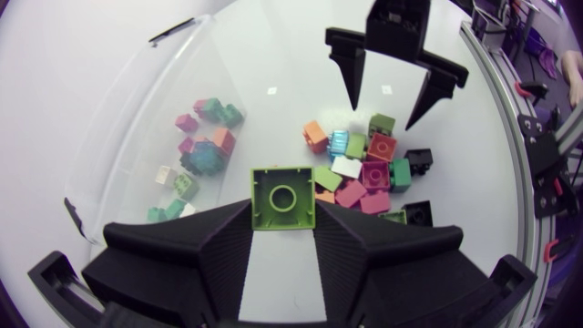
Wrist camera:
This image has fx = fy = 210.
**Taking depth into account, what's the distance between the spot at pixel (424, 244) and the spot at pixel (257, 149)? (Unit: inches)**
11.0 inches

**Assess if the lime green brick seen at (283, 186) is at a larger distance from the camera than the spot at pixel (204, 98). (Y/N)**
N

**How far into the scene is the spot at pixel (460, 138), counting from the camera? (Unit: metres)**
0.213 metres

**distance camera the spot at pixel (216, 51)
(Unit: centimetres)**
23.1 centimetres

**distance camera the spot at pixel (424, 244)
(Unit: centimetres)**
3.7 centimetres

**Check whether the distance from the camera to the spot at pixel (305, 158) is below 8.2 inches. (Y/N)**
N

